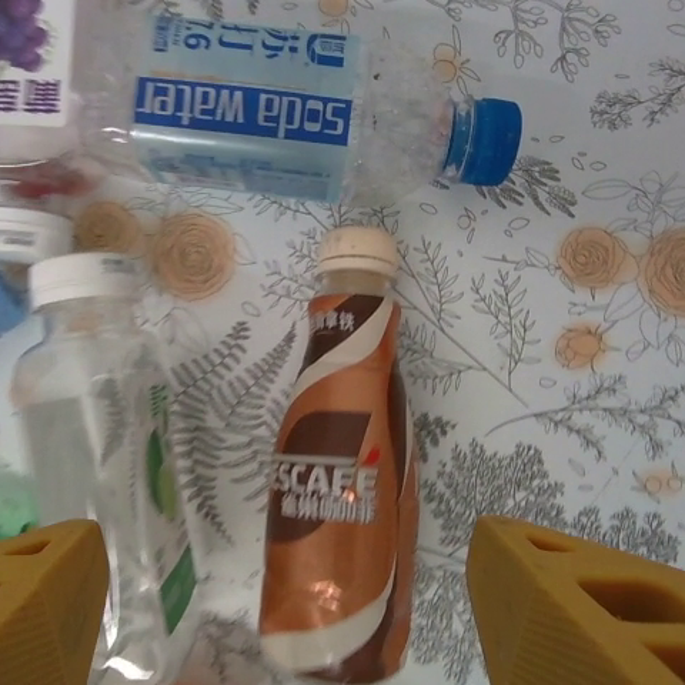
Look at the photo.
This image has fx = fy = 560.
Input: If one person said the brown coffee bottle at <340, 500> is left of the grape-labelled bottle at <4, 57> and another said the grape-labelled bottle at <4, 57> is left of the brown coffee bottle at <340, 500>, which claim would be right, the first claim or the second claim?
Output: the second claim
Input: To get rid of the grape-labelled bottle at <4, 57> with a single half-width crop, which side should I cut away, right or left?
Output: left
